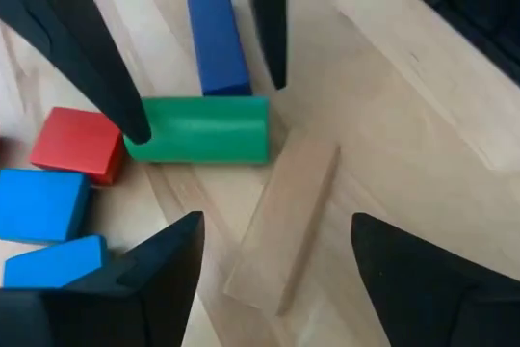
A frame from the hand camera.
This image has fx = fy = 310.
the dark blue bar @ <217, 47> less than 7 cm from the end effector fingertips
No.
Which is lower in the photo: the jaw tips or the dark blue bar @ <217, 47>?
The jaw tips are lower in the photo.
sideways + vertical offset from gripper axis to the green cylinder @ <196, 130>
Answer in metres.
The gripper should go 0.033 m left and 0.029 m up.
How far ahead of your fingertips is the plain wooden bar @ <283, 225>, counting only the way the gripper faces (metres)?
I'd say 0.023 m.
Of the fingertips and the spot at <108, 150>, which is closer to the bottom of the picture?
The fingertips are closer to the bottom edge than the spot at <108, 150>.
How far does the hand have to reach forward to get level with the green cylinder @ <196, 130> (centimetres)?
3.3 cm forward.
